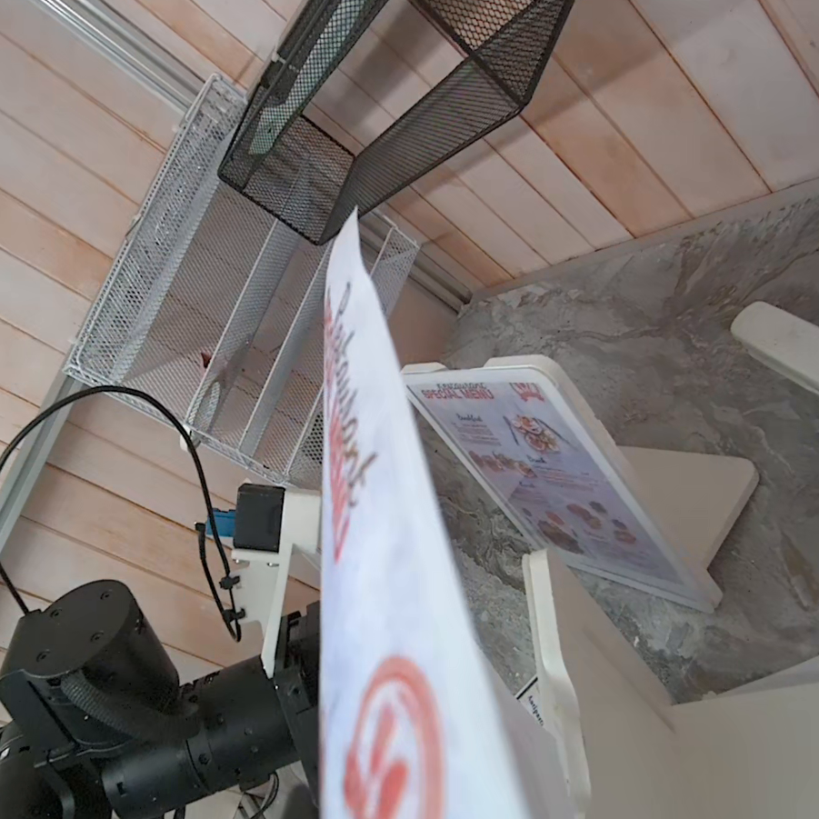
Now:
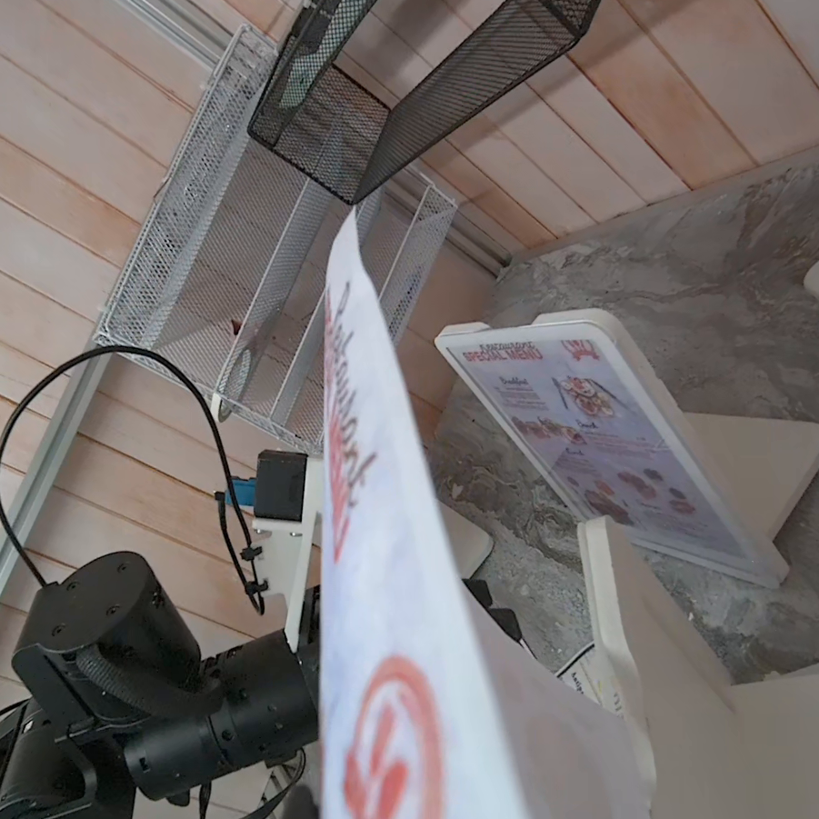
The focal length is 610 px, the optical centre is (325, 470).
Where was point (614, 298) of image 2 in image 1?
[565, 337]
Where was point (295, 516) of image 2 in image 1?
[273, 547]
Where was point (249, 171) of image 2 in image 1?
[219, 210]
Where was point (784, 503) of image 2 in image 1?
[717, 532]
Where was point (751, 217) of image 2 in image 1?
[687, 266]
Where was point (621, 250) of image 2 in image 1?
[572, 292]
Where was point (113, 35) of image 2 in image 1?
[87, 78]
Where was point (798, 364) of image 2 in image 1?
[729, 403]
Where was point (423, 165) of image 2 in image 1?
[387, 209]
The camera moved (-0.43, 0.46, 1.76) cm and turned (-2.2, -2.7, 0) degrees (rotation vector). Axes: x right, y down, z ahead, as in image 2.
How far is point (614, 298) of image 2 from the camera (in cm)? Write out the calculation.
In image 1: (565, 337)
Lens distortion: small, but non-square pixels can throw off triangulation
Estimated depth ≈ 62.5 cm
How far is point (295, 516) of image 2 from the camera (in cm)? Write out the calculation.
In image 1: (273, 547)
Lens distortion: small
With the camera's turn undone = (273, 547) rotated by (2.2, 2.7, 0) degrees = (302, 523)
Shift in x = 302 - 295 = 7 px, too small to triangulate
Estimated depth ≈ 29.7 cm
